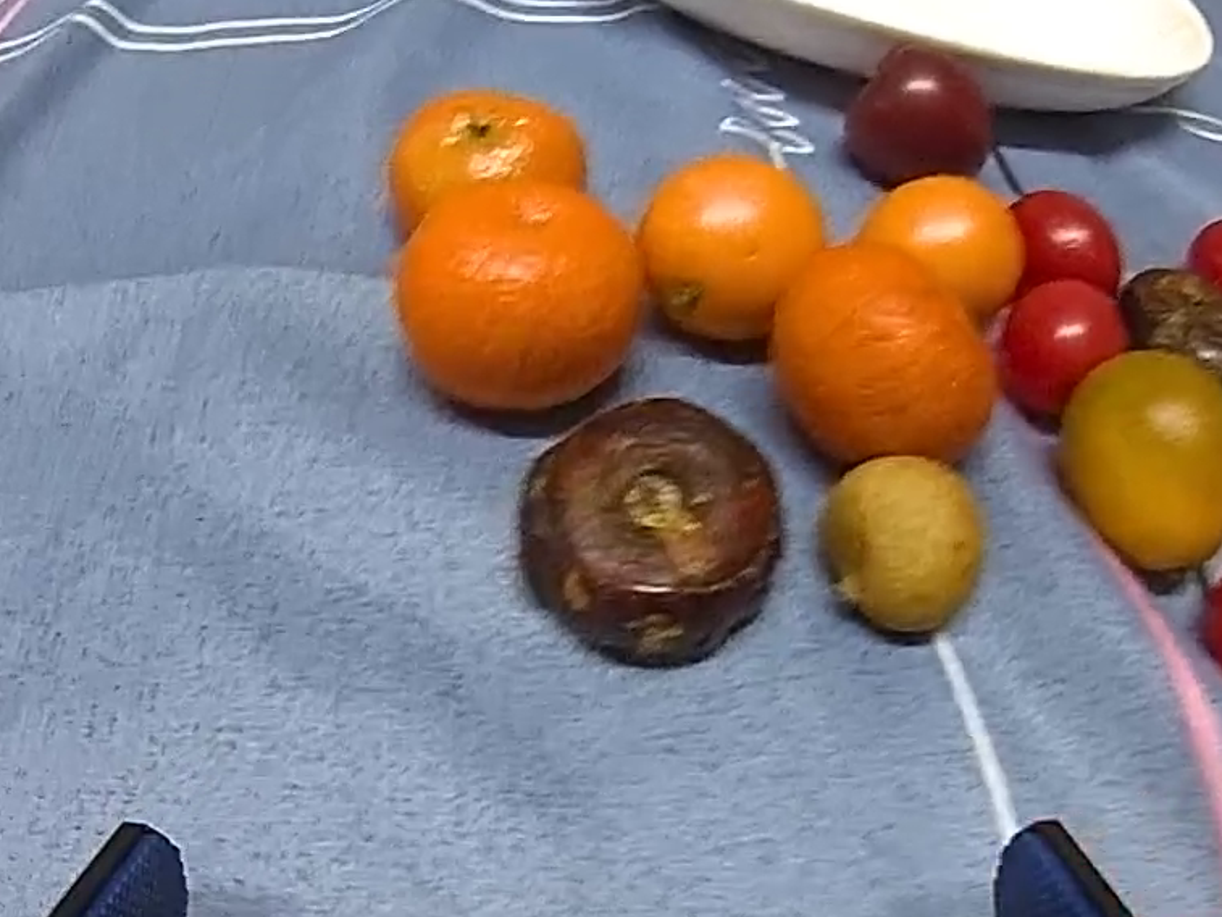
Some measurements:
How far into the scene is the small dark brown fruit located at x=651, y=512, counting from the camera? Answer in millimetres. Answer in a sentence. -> The estimated depth of the small dark brown fruit located at x=651, y=512 from the camera is 148mm.
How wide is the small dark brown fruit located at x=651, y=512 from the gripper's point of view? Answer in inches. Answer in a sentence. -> The estimated width of the small dark brown fruit located at x=651, y=512 is 1.6in.
